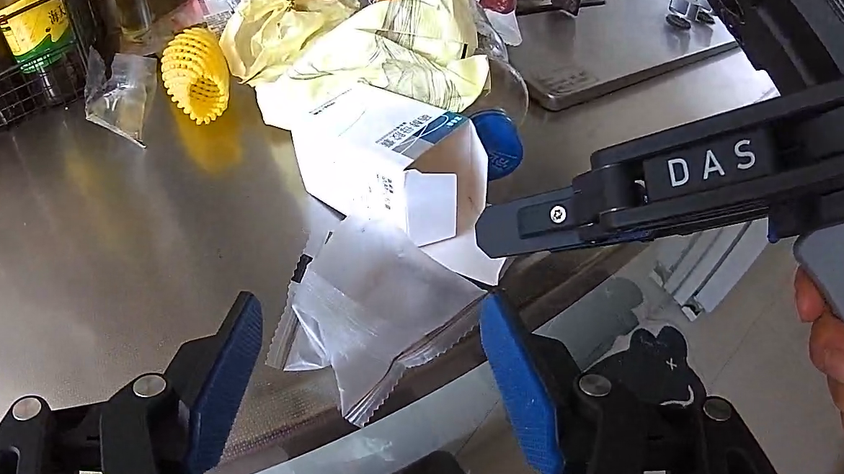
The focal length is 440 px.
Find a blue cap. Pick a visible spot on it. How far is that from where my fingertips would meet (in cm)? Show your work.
Where the fingertips would meet: at (373, 302), depth ≈ 13.1 cm
Blue cap: at (495, 127), depth ≈ 19.5 cm
Forward = object depth - fingertip depth = 19.5 - 13.1 = 6.4 cm
Right of the fingertips ≈ 5.5 cm
Down from the fingertips ≈ -6.2 cm
Total distance = sqrt(forward^2 + right^2 + down^2) = sqrt(6.4^2 + 5.5^2 + (-6.2)^2) = 10.5 cm
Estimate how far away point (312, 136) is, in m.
0.192
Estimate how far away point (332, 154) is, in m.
0.186
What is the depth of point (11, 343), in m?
0.154
